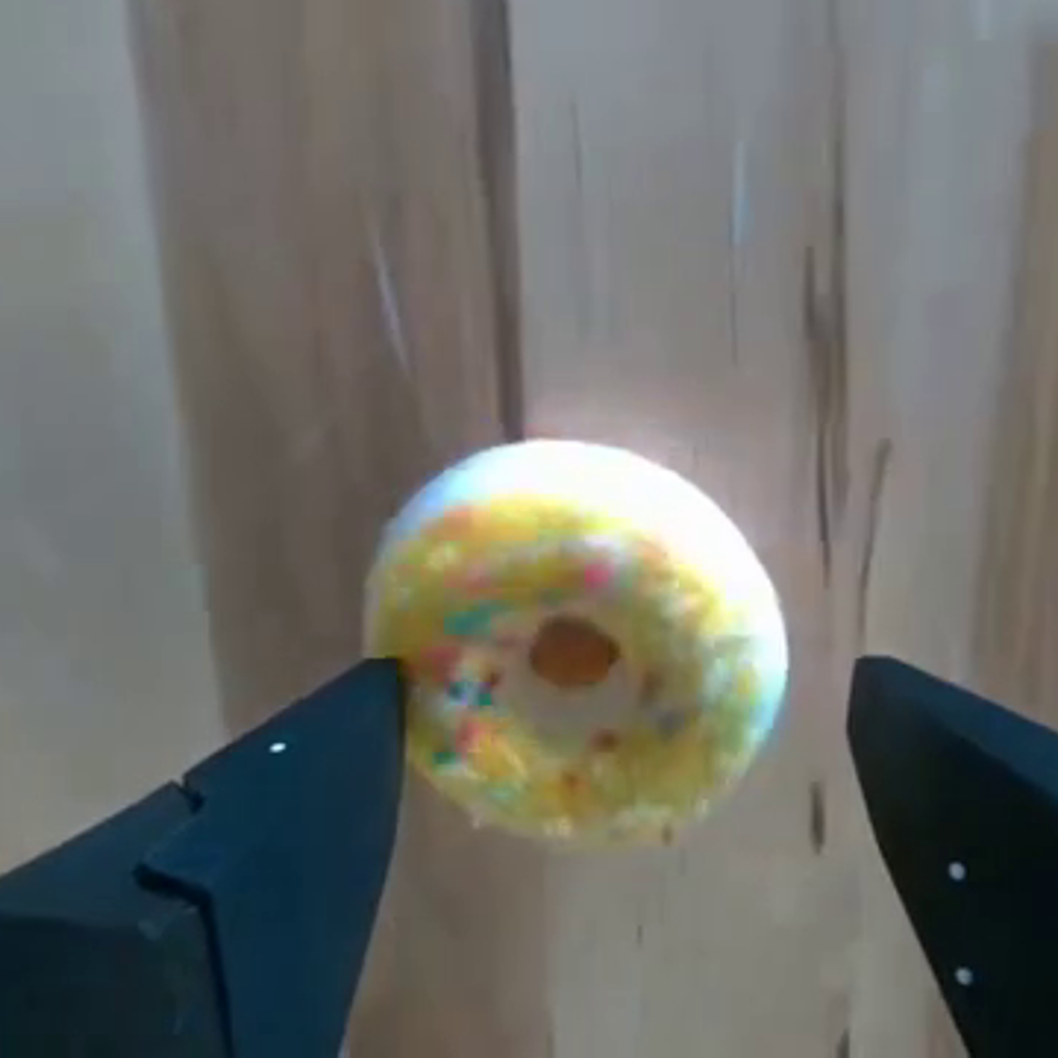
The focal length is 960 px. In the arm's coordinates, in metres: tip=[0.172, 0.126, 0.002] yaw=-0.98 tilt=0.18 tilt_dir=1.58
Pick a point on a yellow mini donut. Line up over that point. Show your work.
Yellow mini donut: pixel (577, 677)
Spot straight below the gripper: (642, 691)
Offset right in the picture ~ -0.008 m
Offset up in the picture ~ 0.001 m
Picture right, in the arm's axes = (cos(yaw), sin(yaw)) = (cos(-0.98), sin(-0.98)) = (0.557, -0.830)
Picture up, in the arm's axes = (-sin(yaw), cos(yaw)) = (0.830, 0.557)
Move = offset right * picture right + offset up * picture up = -0.008 * (0.557, -0.830) + 0.001 * (0.830, 0.557) = (-0.004, 0.007) m
Goal = tip + move = (0.172, 0.126) + (-0.004, 0.007) = (0.168, 0.133) m
Length of the move = sqrt((-0.004)**2 + 0.007**2) = 0.008 m
Already lined up (within 0.02 m)? 0.008 < 0.02, so yes
